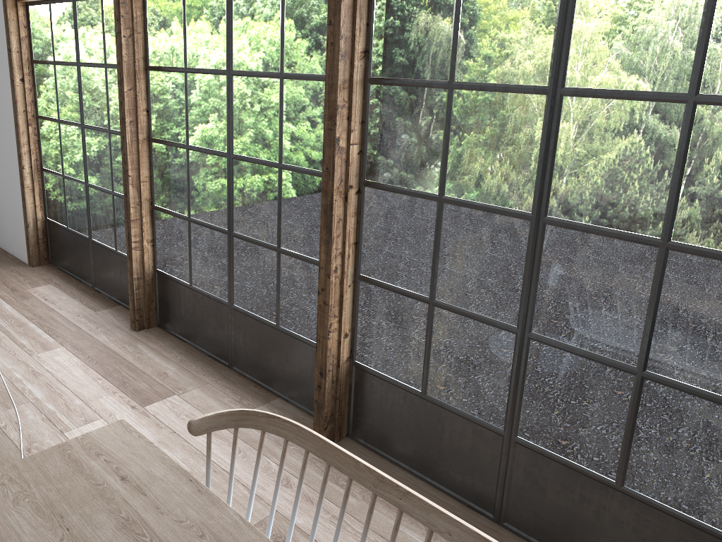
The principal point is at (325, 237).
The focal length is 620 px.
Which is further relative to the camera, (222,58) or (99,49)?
(99,49)

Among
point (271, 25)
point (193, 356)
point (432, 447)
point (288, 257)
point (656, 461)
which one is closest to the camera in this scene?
point (656, 461)

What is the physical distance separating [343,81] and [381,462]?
172cm

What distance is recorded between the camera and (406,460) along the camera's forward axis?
281 cm

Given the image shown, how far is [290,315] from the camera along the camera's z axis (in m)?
3.22

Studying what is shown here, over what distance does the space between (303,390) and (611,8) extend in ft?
7.37

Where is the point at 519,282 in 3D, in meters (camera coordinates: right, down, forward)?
(0.71, 0.16, 2.26)

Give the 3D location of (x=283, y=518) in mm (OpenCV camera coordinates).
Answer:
(-165, 1129, 2507)

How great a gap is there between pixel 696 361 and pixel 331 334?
1.45m

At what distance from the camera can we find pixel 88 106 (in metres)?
4.43

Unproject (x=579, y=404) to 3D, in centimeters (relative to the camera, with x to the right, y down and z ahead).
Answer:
(89, 58, 218)

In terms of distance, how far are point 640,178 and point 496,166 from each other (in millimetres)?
494

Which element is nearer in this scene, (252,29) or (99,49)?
(252,29)

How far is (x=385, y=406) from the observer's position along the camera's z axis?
2851 millimetres

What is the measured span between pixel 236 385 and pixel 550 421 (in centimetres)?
182

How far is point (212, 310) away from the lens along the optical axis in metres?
3.74

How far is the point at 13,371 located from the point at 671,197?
3433 mm

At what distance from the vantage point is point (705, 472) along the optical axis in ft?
6.31

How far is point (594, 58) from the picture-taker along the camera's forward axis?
1951mm

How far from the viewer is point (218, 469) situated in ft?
9.16

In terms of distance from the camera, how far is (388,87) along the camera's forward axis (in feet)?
8.31

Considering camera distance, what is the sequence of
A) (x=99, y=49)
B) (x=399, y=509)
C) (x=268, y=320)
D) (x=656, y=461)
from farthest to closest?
(x=99, y=49), (x=268, y=320), (x=656, y=461), (x=399, y=509)

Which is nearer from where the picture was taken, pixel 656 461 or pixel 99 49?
pixel 656 461
